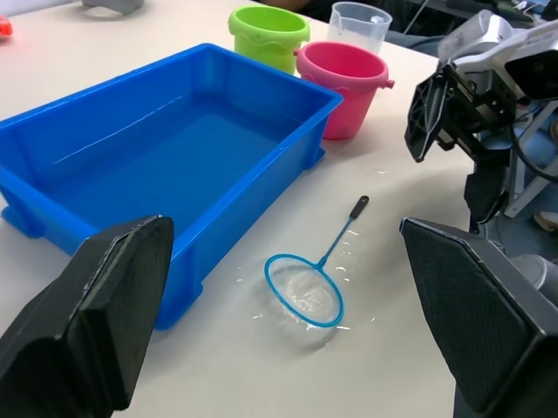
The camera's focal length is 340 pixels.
camera-nearest of the surface at x=306, y=235 and the surface at x=110, y=384:
the surface at x=110, y=384
the surface at x=482, y=324 camera range:
0.065 metres
the surface at x=506, y=383 depth (from camera):
0.060 metres
the surface at x=321, y=163 or the surface at x=285, y=259 in front:
the surface at x=285, y=259
